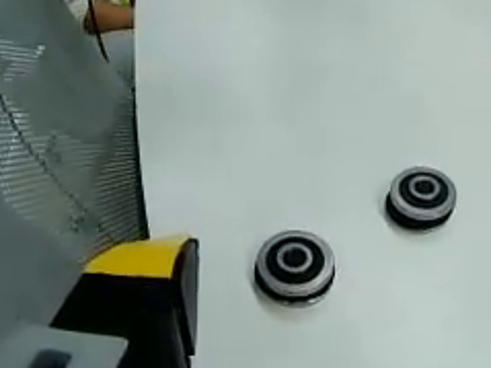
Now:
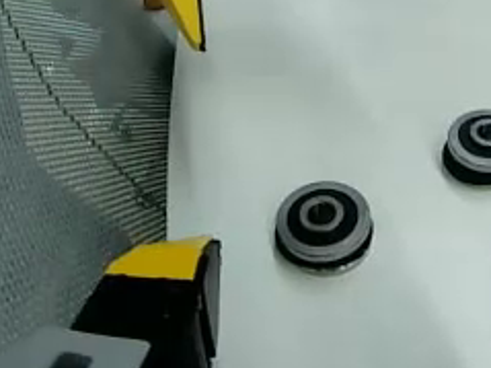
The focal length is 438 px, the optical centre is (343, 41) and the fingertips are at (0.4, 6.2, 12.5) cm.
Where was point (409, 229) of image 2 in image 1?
[363, 267]
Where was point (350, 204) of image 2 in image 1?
[317, 250]
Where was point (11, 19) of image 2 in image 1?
out of view
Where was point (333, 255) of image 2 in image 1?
[304, 291]
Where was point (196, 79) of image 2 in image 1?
[155, 123]
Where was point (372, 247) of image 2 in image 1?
[335, 284]
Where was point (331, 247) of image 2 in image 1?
[303, 285]
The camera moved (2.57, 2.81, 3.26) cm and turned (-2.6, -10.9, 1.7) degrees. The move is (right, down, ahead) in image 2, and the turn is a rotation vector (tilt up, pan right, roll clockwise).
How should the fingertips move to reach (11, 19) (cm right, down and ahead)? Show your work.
Match in image 1: out of view, so can't triangulate
Estimated depth ≈ 19.7 cm
Right of the camera ≈ -19.0 cm
Down from the camera ≈ -1.3 cm
From the fingertips = (right, down, depth) - fingertips = (-19.0, -1.3, 19.7) - (0.4, 6.2, 12.5) = (-19.4, -7.5, 7.2) cm
If I closed now, would that point be between the fingertips? no
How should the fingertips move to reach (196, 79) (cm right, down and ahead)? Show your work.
Match in image 1: (155, 123)
Lens distortion: too large to triangulate
Estimated depth ≈ 31.2 cm
Right of the camera ≈ -11.0 cm
Down from the camera ≈ 2.8 cm
From the fingertips = (right, down, depth) - fingertips = (-11.0, 2.8, 31.2) - (0.4, 6.2, 12.5) = (-11.4, -3.4, 18.7) cm
If I closed now, would that point be between the fingertips? no
